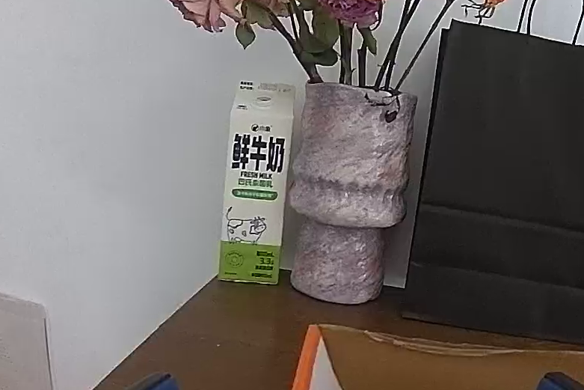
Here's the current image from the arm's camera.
Judging by the image, how wide do you think the carton near (255, 189) is? Measure in inches.

2.7 in.

Depth-wise, the carton near (255, 189) or the table near (221, 368): which comes first?

The table.

Along whichever side is longest, how long is the carton near (255, 189)? Measure in inches.

9.1 in.

